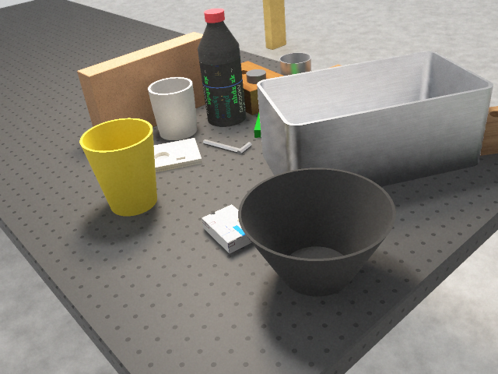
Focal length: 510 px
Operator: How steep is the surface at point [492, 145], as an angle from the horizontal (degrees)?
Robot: 90
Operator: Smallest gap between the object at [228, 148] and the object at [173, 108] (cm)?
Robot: 3.6
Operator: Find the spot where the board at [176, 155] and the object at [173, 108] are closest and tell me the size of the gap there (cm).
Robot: 1.8
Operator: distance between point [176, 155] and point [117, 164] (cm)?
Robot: 16.4
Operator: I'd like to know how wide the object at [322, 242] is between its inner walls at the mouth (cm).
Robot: 14.3
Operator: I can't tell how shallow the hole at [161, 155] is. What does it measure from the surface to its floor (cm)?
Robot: 0.6
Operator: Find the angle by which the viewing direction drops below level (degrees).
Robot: 33
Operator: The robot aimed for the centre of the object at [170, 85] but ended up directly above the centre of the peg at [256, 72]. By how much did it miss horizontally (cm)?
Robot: 15.7
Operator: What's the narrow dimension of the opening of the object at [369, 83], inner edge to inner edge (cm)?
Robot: 14.2
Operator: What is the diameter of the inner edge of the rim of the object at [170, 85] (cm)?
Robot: 6.2
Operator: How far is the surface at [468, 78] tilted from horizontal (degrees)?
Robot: 90
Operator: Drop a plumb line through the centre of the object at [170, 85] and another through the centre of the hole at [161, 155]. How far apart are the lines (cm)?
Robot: 9.3
